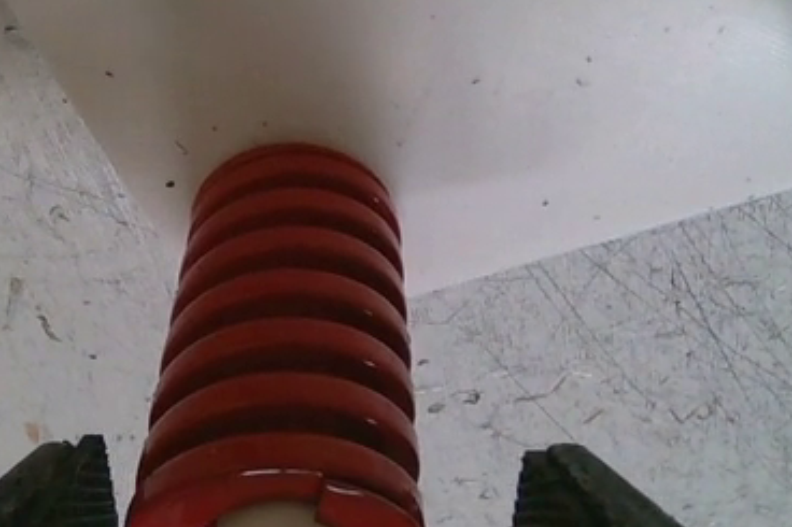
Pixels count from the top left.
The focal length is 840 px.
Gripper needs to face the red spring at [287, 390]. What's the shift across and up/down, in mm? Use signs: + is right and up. (-3, 20)
